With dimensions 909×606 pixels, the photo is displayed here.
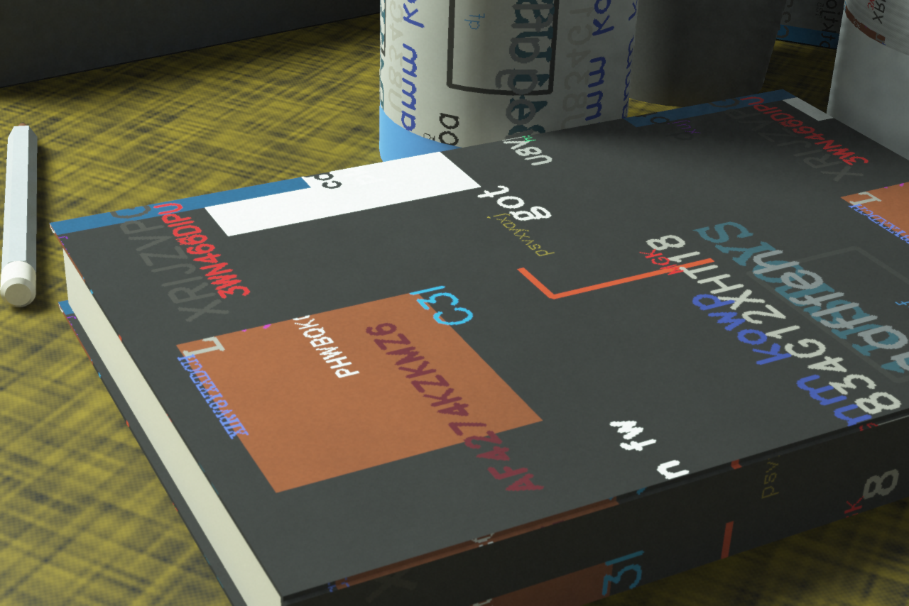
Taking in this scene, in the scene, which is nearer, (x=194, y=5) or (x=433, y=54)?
(x=433, y=54)

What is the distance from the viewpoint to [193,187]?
0.403m

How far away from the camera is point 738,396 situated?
0.941 ft

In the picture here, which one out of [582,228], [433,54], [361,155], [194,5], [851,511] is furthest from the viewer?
[194,5]

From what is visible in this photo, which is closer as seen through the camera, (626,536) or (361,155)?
(626,536)

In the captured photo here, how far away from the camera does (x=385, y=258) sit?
0.329m

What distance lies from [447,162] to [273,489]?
0.442 ft

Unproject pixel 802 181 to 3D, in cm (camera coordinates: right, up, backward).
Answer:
(8.3, 2.9, -36.9)

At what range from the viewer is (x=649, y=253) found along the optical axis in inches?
13.18

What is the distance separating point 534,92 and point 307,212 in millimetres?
73

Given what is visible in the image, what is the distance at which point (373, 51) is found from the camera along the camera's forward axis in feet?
1.617

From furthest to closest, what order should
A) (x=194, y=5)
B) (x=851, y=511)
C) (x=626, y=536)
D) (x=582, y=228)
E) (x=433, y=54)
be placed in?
(x=194, y=5), (x=433, y=54), (x=582, y=228), (x=851, y=511), (x=626, y=536)

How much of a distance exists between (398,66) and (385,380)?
0.438ft

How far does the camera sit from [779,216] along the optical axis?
0.353m

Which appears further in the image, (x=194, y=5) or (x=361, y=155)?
(x=194, y=5)

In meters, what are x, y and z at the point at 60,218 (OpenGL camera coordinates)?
(-0.098, 0.021, -0.385)

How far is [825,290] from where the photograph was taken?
32.3cm

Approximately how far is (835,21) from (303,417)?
0.966 feet

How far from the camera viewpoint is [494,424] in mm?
276

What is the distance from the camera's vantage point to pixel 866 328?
12.20 inches

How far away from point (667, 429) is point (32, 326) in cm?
14.6

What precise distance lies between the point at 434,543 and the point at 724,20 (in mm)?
245

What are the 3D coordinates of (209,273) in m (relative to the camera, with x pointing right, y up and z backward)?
(-0.051, 0.006, -0.321)
